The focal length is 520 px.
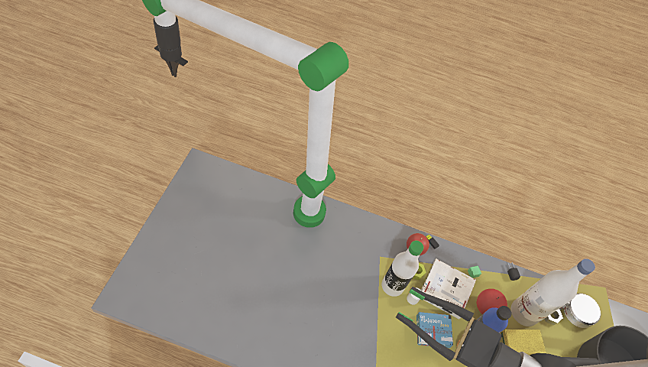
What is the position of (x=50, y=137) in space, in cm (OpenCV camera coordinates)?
(-123.2, -20.8, 234.2)

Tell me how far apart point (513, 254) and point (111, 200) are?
176.4cm

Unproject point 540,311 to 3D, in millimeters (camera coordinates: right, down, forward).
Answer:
(520, 307, 1247)

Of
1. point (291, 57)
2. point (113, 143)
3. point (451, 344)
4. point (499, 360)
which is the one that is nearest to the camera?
point (499, 360)

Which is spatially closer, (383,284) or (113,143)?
(383,284)

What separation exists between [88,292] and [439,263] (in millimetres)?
1370

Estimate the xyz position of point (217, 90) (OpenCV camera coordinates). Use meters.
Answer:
(-0.536, -0.467, 2.609)

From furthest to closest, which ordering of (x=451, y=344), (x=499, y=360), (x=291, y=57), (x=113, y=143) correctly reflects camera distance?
(x=113, y=143)
(x=451, y=344)
(x=291, y=57)
(x=499, y=360)

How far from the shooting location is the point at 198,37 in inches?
109.94

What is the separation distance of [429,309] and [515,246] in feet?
3.82

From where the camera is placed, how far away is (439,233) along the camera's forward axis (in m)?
2.32

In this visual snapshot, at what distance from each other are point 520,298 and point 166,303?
0.88 metres

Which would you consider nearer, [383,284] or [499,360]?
[499,360]

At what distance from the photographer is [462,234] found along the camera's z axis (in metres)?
2.33

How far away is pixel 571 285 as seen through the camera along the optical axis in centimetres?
115.0

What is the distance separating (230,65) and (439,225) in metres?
1.34

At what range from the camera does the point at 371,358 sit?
1.24m

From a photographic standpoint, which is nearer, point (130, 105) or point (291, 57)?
point (291, 57)

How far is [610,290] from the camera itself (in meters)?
2.27

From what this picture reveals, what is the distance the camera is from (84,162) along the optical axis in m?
2.29

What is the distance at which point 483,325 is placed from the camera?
0.97 metres

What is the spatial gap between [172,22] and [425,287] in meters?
0.93

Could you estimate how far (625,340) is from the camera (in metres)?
1.31
